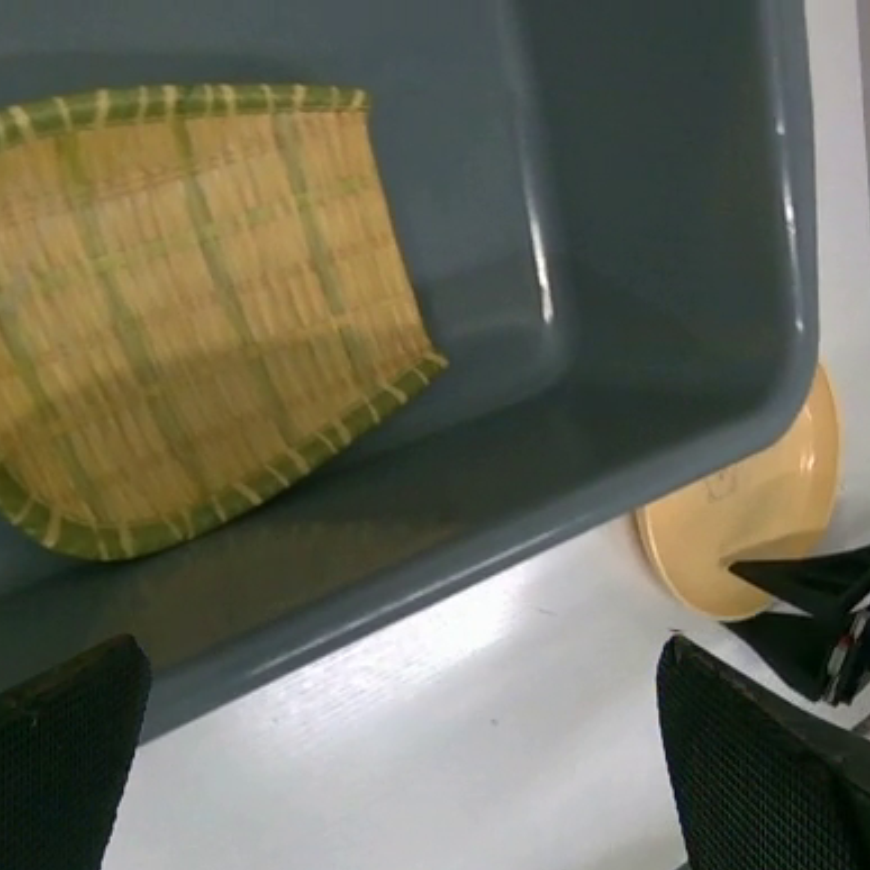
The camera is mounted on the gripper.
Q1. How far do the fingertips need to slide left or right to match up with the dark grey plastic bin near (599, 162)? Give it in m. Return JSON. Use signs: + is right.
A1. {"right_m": 0.09}

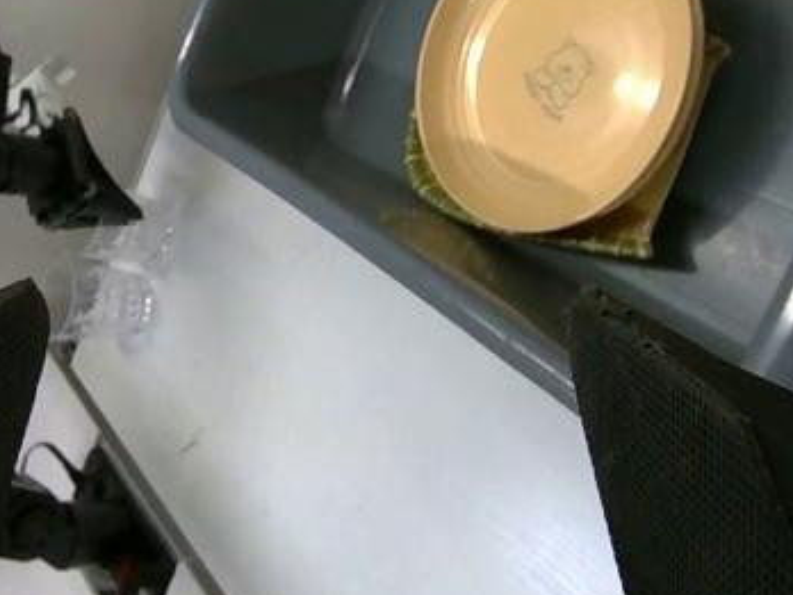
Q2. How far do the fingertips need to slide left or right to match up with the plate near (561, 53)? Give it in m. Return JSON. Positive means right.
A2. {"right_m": 0.14}

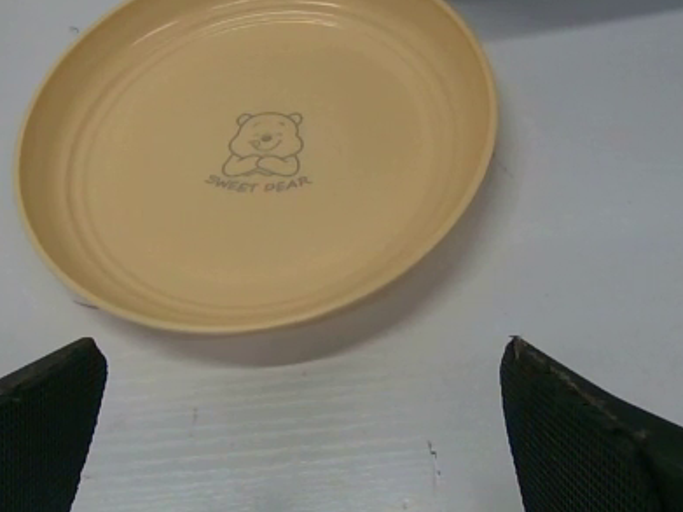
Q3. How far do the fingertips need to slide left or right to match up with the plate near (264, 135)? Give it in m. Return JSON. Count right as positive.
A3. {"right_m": -0.02}

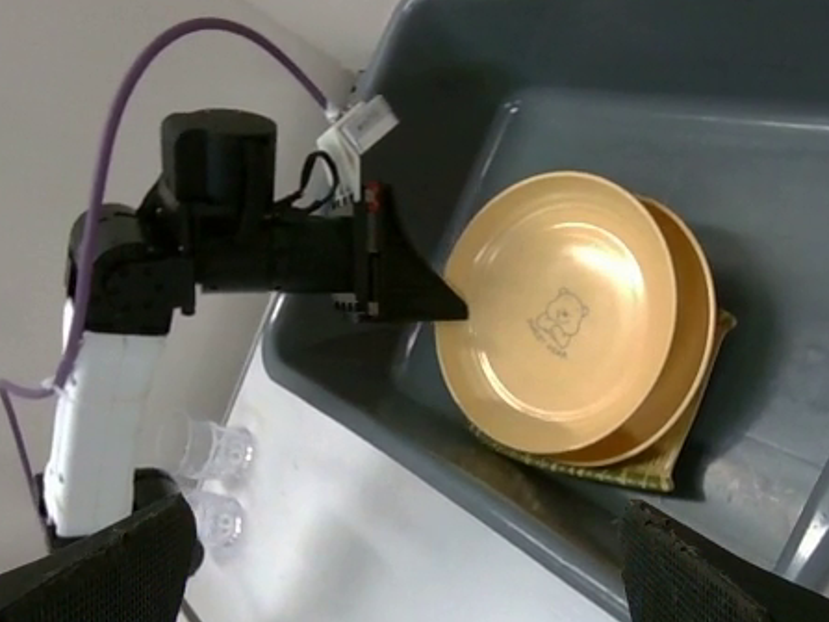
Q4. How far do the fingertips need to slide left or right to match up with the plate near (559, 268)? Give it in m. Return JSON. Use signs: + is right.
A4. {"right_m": 0.10}

